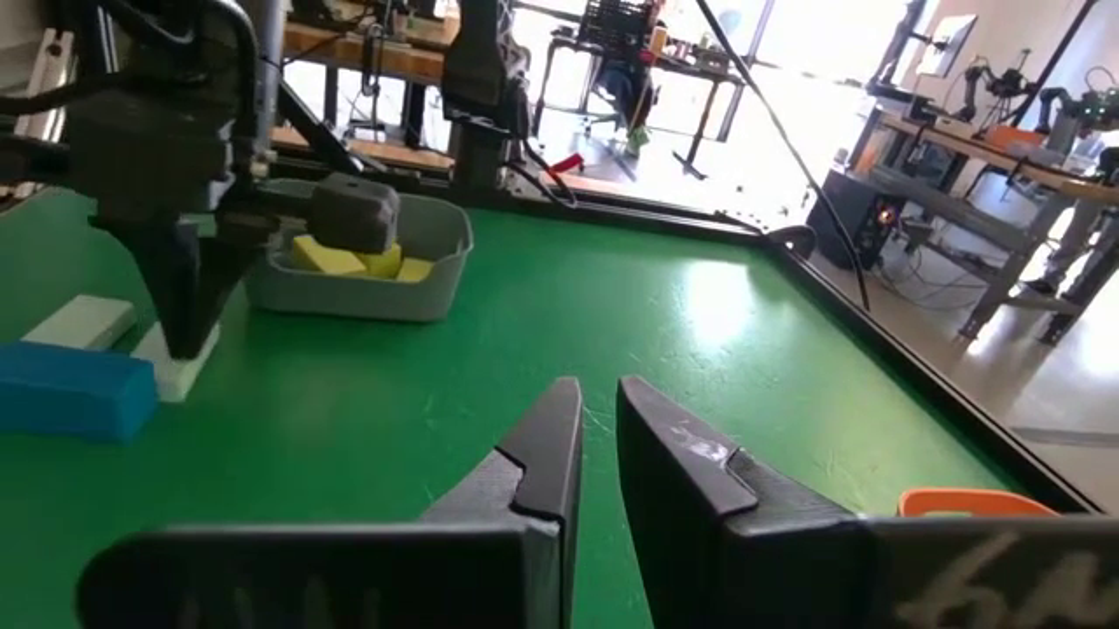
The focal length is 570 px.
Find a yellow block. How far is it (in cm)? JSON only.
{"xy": [340, 268], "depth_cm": 38.2}
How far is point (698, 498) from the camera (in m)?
0.06
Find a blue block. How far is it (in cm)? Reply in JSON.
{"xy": [76, 392], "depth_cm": 25.1}
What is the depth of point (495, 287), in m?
0.48
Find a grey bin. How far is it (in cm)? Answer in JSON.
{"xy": [289, 289], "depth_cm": 36.3}
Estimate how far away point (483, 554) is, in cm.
3.5
